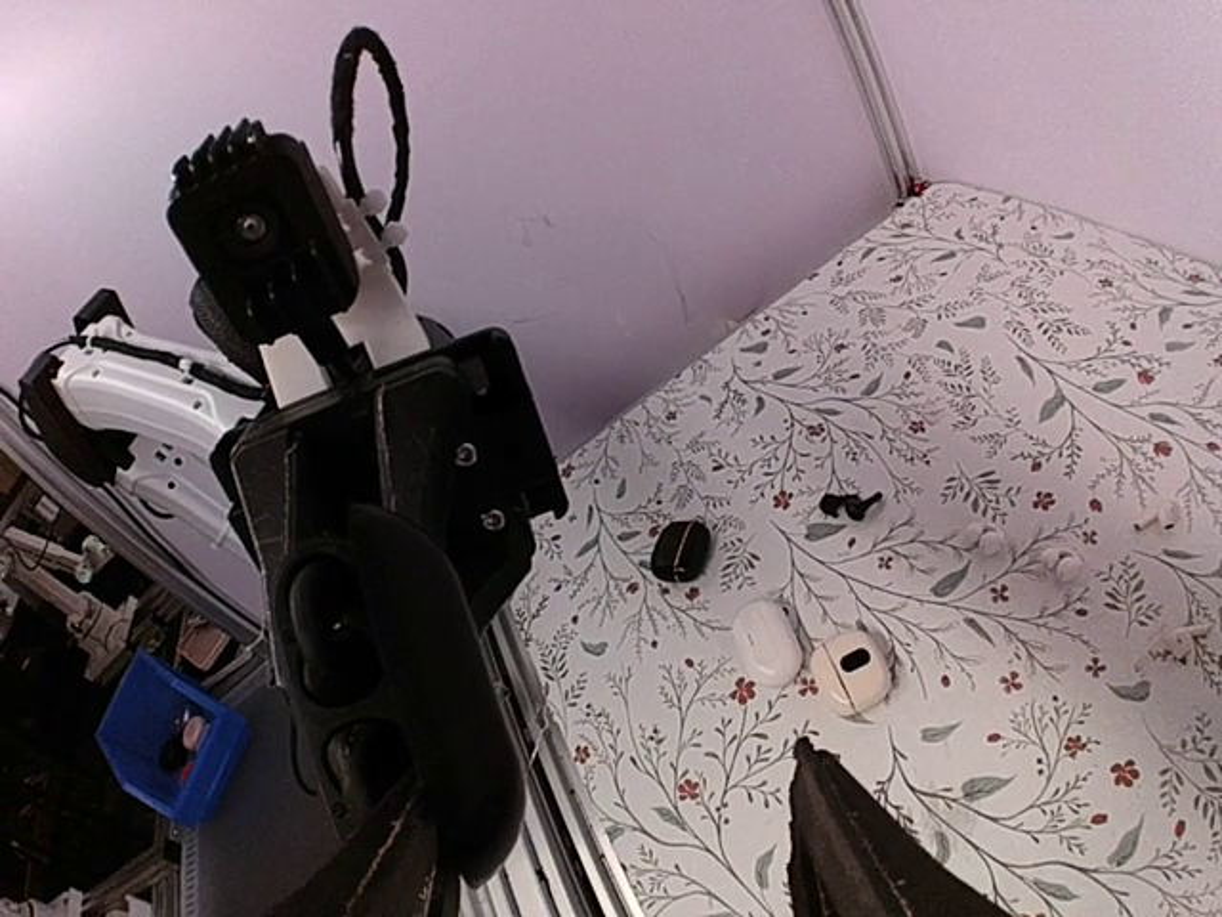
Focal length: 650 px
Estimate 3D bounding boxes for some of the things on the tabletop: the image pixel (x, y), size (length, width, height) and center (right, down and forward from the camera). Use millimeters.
small white plastic part: [850, 669], [47, 45, 24], [152, 136, 373] mm
small white plastic part: [768, 650], [57, 38, 25], [106, 128, 418] mm
small black plastic part: [680, 553], [49, 38, 24], [56, 76, 514] mm

